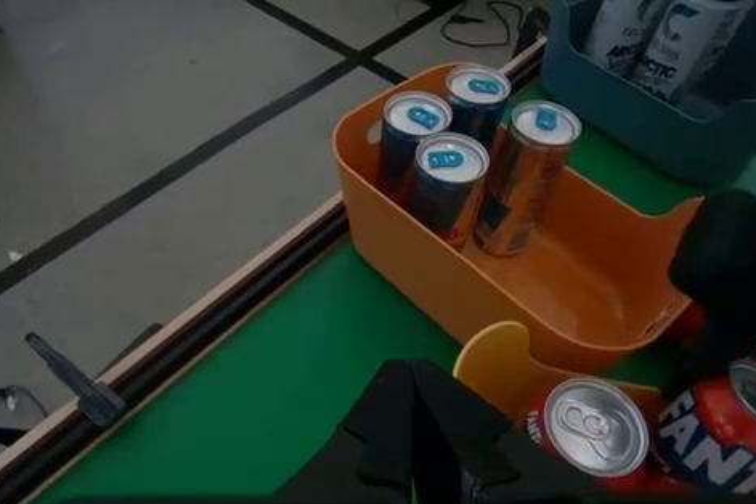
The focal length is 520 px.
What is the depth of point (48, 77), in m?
1.997
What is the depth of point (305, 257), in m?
0.483
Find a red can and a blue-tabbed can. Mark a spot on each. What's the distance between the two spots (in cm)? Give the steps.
Red can: pixel (583, 418), depth ≈ 27.2 cm
Blue-tabbed can: pixel (475, 82), depth ≈ 42.1 cm
Difference in the image plane ≈ 23.8 cm
Depth difference = 42.1 − 27.2 = 14.9 cm
Total distance = √(difference in the image plane² + depth difference²) = √(23.8² + 14.9²) = 28.1 cm
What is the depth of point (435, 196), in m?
0.374
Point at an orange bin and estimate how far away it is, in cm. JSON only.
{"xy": [583, 288], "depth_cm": 47.6}
